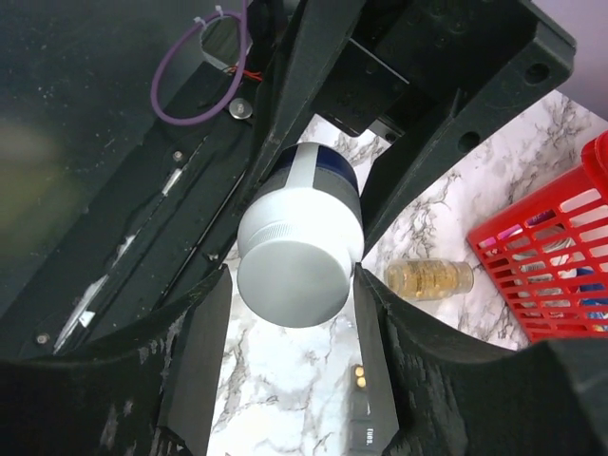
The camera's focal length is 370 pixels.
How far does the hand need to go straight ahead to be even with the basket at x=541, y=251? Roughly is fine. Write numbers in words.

fifteen centimetres

